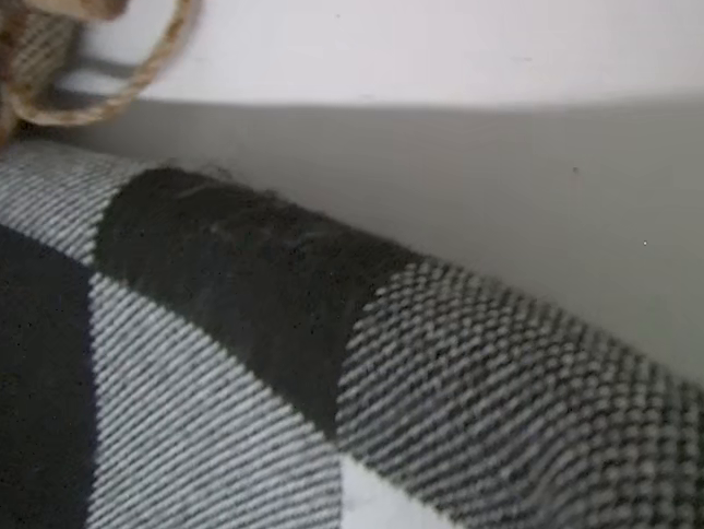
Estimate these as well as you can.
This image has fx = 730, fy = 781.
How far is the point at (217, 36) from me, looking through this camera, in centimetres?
17.3

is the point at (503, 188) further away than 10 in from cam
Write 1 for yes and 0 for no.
0

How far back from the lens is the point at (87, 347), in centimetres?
18.1

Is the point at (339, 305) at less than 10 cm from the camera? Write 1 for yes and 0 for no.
0

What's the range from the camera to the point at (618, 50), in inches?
4.6

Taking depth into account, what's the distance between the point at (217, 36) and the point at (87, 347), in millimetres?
66

